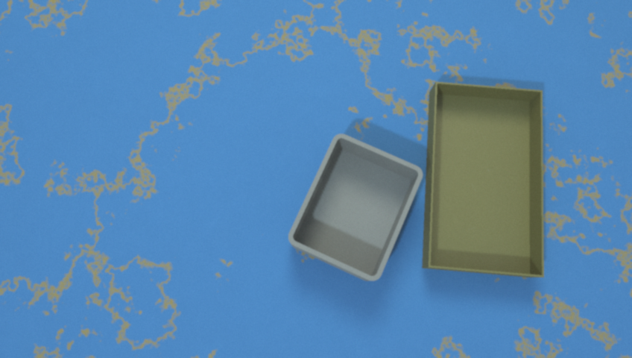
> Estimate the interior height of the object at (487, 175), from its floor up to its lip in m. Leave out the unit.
0.025
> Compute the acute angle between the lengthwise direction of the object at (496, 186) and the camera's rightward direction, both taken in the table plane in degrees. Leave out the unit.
85
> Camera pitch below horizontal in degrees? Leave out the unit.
78
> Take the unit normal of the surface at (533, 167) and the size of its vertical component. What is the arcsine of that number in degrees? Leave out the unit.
1
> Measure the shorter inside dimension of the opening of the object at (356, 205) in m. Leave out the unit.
0.077
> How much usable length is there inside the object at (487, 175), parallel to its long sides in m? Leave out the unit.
0.168
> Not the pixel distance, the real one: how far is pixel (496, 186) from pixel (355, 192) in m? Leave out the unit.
0.134
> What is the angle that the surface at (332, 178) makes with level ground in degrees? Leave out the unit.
0
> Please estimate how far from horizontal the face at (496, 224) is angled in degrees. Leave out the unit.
0
